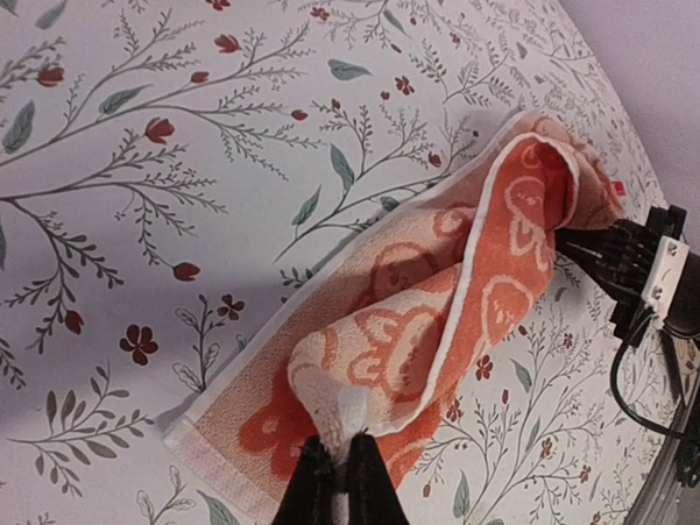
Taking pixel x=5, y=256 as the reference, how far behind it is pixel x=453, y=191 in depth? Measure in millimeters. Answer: by 122 mm
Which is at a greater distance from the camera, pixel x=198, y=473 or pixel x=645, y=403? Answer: My answer is pixel x=645, y=403.
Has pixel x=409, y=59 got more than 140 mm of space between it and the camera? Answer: Yes
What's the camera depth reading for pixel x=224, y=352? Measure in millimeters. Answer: It's about 170 mm away.
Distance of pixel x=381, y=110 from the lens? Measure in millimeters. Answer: Roughly 247 mm.
